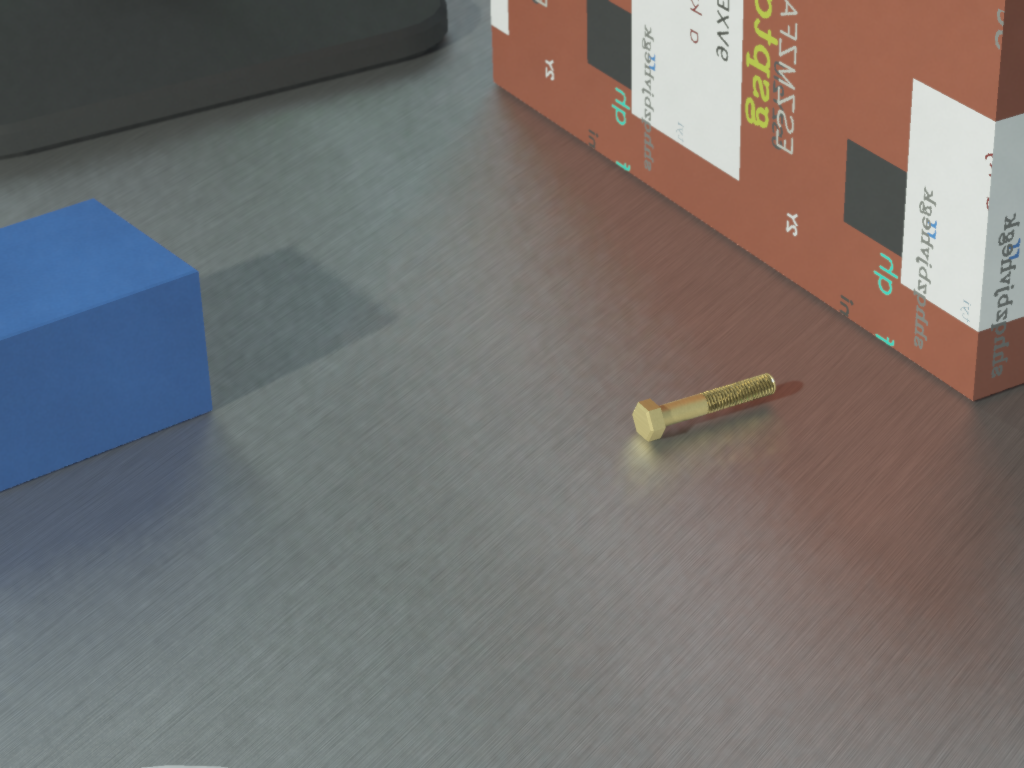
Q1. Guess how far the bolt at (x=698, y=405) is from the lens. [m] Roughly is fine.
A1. 0.54 m

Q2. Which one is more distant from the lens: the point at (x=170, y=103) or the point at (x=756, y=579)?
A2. The point at (x=170, y=103)

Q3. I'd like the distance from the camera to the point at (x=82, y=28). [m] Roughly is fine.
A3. 0.72 m

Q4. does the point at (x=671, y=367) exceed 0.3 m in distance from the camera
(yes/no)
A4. Yes

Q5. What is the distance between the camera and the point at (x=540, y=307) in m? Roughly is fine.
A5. 0.59 m

